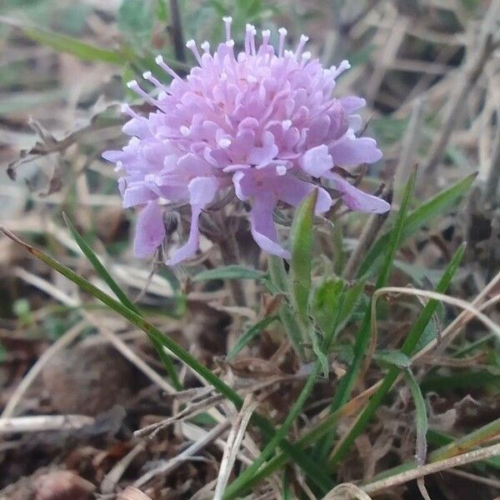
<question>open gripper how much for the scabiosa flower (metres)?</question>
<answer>0.032 m</answer>
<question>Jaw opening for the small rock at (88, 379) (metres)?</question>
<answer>0.016 m</answer>
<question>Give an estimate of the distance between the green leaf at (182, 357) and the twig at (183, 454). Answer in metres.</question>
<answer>0.022 m</answer>
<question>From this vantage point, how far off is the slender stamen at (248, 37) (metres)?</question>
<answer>0.148 m</answer>
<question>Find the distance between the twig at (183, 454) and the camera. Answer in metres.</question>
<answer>0.158 m</answer>
